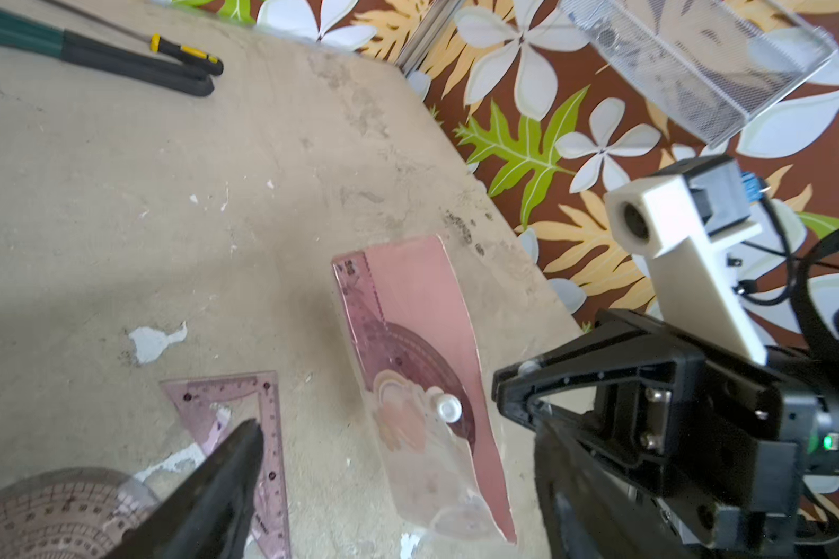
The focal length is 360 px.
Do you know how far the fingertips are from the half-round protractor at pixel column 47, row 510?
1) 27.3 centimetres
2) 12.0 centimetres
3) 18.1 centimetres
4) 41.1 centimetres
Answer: 3
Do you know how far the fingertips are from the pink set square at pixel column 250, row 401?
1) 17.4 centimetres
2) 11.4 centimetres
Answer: 1
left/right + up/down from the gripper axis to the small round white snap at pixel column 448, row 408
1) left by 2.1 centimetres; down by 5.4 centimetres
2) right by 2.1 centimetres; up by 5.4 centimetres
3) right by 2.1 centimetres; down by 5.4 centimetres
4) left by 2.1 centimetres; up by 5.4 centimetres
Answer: 3
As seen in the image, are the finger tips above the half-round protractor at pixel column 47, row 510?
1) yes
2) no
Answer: 1
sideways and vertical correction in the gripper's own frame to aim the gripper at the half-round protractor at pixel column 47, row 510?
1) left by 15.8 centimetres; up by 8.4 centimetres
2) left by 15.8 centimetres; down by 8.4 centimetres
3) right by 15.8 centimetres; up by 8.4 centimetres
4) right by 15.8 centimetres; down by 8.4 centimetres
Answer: 2
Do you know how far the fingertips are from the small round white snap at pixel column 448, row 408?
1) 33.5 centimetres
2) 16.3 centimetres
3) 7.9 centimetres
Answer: 3
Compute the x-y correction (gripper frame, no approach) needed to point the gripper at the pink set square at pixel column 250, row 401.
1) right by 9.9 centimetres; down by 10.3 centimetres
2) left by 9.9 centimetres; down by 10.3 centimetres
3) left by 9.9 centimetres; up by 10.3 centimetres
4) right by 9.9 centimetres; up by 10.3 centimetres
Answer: 2
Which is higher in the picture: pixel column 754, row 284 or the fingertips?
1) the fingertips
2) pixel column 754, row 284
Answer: 2
